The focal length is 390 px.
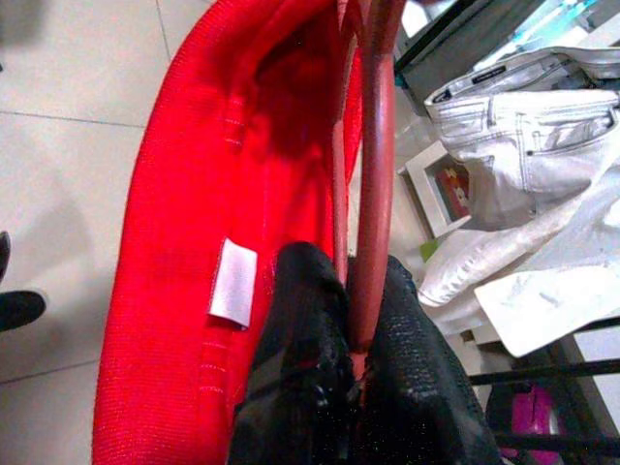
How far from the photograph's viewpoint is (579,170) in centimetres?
52.8

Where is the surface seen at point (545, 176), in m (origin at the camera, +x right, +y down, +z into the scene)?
(0.340, -0.073, 0.557)

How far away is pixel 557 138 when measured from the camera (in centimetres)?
57.3

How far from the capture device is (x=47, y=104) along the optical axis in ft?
2.905

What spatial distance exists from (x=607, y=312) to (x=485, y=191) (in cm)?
24.9

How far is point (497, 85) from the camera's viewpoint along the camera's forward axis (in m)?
0.701

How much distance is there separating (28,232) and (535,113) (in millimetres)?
924

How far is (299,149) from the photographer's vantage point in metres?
0.151

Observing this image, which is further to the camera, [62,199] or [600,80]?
[62,199]

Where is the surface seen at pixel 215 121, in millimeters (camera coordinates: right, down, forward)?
(-31, -36, 131)

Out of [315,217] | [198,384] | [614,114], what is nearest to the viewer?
[198,384]

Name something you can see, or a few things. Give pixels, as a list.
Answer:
- red hanger [374,175]

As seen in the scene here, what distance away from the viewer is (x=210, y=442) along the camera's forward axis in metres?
0.105

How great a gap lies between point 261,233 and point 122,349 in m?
0.056

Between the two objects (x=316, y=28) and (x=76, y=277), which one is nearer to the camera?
(x=316, y=28)

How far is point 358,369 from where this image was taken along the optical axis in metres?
0.063

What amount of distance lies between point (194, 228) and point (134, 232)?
18mm

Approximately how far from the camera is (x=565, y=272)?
1.764 feet
